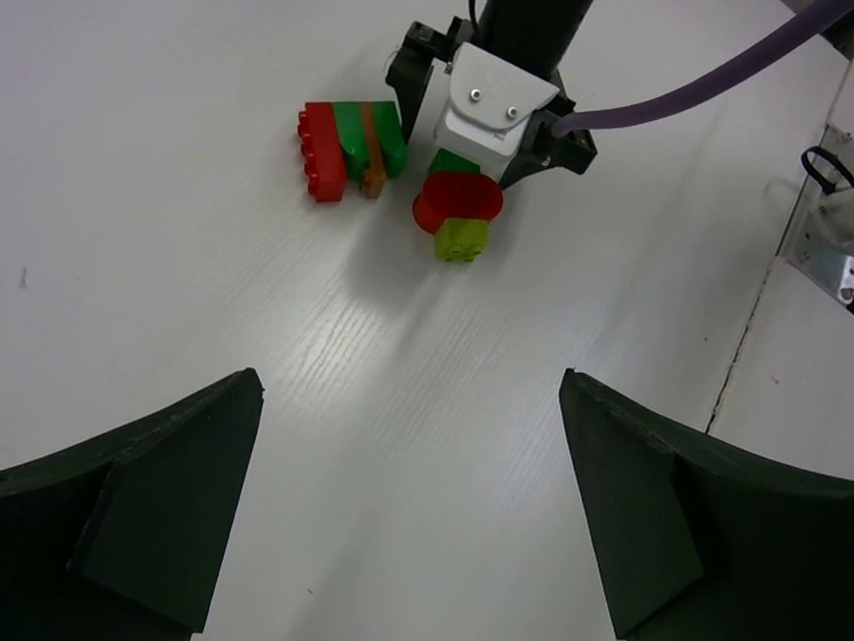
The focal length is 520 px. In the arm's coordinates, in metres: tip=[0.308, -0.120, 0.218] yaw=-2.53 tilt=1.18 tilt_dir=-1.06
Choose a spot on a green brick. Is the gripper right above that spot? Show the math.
Green brick: pixel (461, 239)
Going straight down, the gripper lands at: (345, 441)
Offset right in the picture ≈ 0.074 m
Offset up in the picture ≈ 0.141 m
Picture right, in the arm's axes = (cos(yaw), sin(yaw)) = (cos(-2.53), sin(-2.53)) = (-0.819, -0.574)
Picture up, in the arm's axes = (-sin(yaw), cos(yaw)) = (0.574, -0.819)
Move = offset right × picture right + offset up × picture up = 0.074 × (-0.819, -0.574) + 0.141 × (0.574, -0.819) = (0.020, -0.158) m
New position = tip + move = (0.308, -0.120) + (0.020, -0.158) = (0.328, -0.278) m
Distance to move = √(0.020² + (-0.158)²) = 0.159 m
Lined up (within 0.02 m)? 0.159 ≥ 0.02, so no
